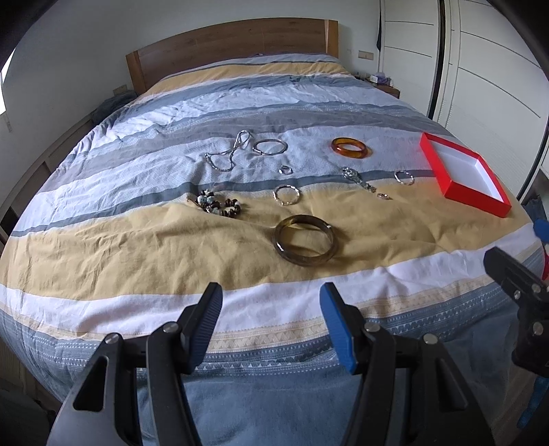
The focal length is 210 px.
* **more remote of the surface at [300, 268] and the surface at [256, 168]:** surface at [256, 168]
* **the surface at [162, 106] camera distance (meters):** 0.82
* **the surface at [265, 335] depth from viewpoint (meters):** 0.17
* **depth reading for the surface at [451, 241] (meters):** 0.23
* **camera range to the surface at [241, 177] (meters):** 0.34
